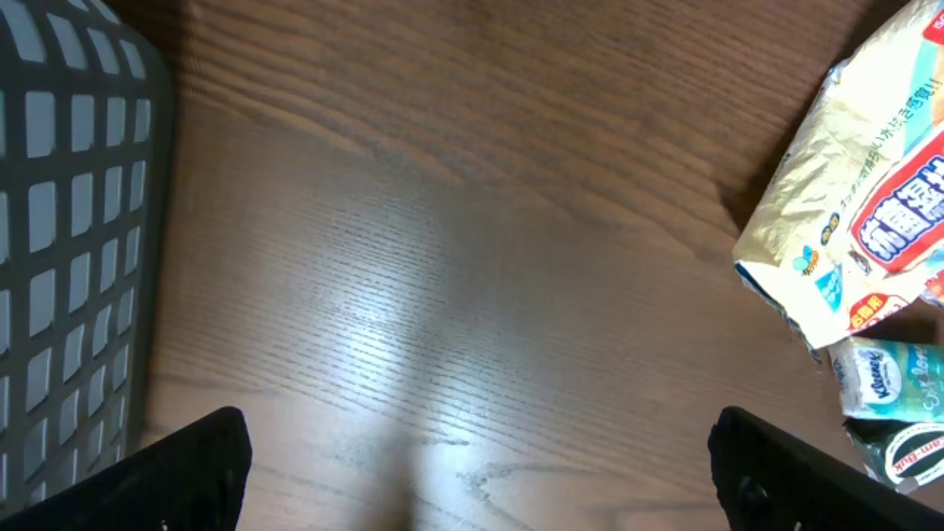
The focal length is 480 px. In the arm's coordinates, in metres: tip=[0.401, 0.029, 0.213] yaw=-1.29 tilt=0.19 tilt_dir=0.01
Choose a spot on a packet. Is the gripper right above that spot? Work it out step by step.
Packet: pixel (890, 373)
Spot straight below the gripper: (456, 227)
Error right in the image: about 0.288 m
Error up in the image: about -0.092 m
Image right, in the arm's axes = (cos(yaw), sin(yaw)) = (cos(-1.29), sin(-1.29)) = (0.277, -0.961)
Image up, in the arm's axes = (-sin(yaw), cos(yaw)) = (0.961, 0.277)
Move = error right * image right + error up * image up = 0.288 * (0.277, -0.961) + (-0.092) * (0.961, 0.277) = (-0.009, -0.302) m
Goal = tip + move = (0.401, 0.029) + (-0.009, -0.302) = (0.392, -0.273) m
Length of the move = sqrt((-0.009)^2 + (-0.302)^2) = 0.302 m
Lined up (within 0.02 m)? 0.302 >= 0.02, so no
